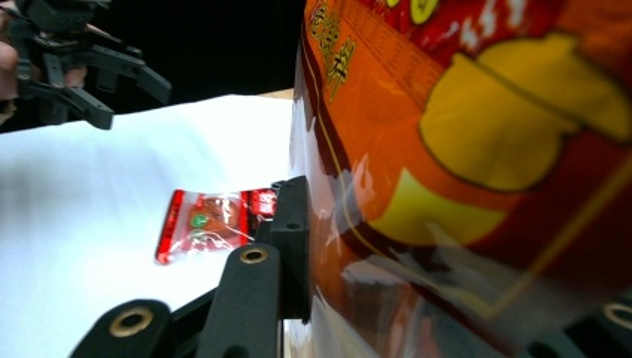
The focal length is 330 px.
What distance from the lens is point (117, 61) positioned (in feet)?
1.141

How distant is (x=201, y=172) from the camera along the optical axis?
0.479 metres

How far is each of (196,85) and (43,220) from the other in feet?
2.931

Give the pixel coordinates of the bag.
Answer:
[462, 149]

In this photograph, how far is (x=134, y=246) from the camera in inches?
14.48

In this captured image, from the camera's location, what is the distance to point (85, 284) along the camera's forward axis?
0.328 m

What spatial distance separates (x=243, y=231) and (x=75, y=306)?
0.175 meters

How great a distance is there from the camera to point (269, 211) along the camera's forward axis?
16.43 inches

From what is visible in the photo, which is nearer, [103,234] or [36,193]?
[103,234]

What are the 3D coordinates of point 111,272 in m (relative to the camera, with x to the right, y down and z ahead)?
(-0.217, 0.099, 0.341)

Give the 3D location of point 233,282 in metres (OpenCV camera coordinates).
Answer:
(-0.017, 0.022, 0.067)

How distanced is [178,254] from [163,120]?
30.9 centimetres

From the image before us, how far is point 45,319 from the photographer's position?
0.976 ft

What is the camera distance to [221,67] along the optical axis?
1.231m

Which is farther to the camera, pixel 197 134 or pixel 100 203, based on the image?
pixel 197 134

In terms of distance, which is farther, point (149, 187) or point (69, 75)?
point (149, 187)

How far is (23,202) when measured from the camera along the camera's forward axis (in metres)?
0.402

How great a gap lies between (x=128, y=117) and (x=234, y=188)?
27.3 centimetres
